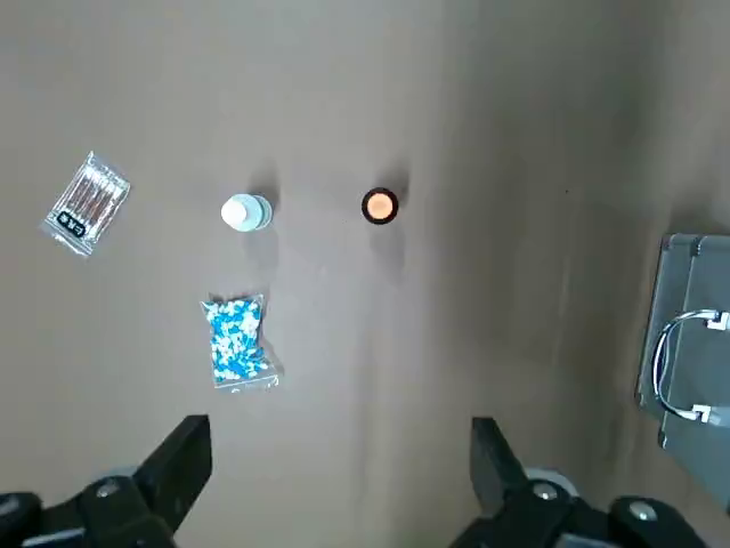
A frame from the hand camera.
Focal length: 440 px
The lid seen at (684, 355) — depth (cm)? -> 47.5 centimeters
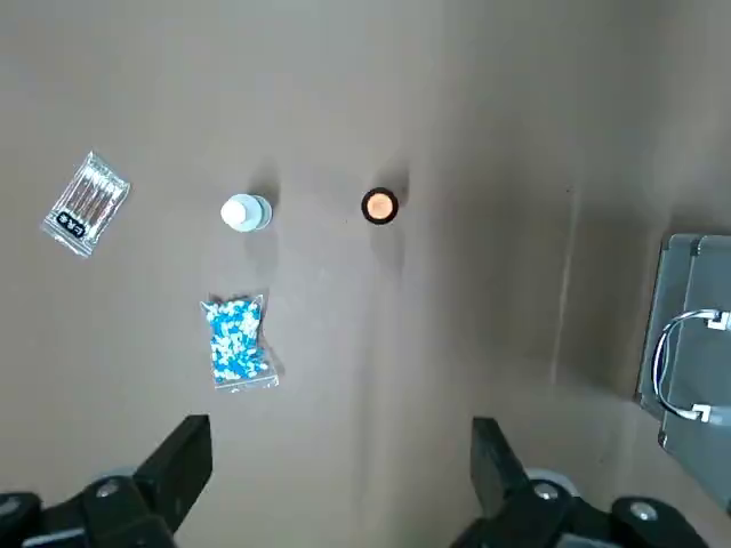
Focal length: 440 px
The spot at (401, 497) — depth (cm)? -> 66.8 centimeters
